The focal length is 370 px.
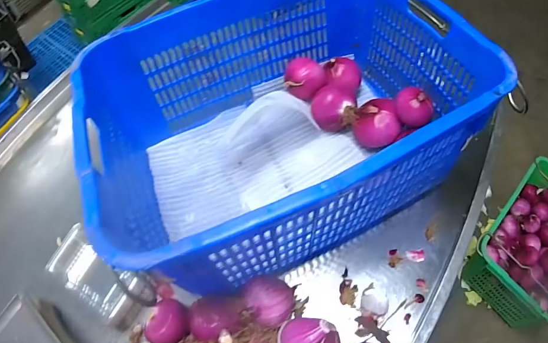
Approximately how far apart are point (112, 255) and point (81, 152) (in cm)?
15.7

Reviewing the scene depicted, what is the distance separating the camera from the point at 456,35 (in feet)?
1.640

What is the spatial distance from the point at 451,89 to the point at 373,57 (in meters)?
0.226

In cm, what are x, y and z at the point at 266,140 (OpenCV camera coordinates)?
(-1.5, -6.2, 73.9)

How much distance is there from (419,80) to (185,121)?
1.594 feet

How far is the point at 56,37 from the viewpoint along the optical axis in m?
2.291

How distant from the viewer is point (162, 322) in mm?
513

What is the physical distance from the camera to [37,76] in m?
1.958

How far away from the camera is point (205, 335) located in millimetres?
482

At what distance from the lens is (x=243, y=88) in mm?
752

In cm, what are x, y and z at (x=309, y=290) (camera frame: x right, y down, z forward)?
(6.0, 20.0, 58.7)

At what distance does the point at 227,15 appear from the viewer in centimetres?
60.9

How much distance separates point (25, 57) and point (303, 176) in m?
2.333

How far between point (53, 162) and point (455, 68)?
89.6cm

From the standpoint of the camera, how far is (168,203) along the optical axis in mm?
665

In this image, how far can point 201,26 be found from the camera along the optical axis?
60.2 cm

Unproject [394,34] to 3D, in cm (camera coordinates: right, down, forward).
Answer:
(23.8, -26.6, 65.3)
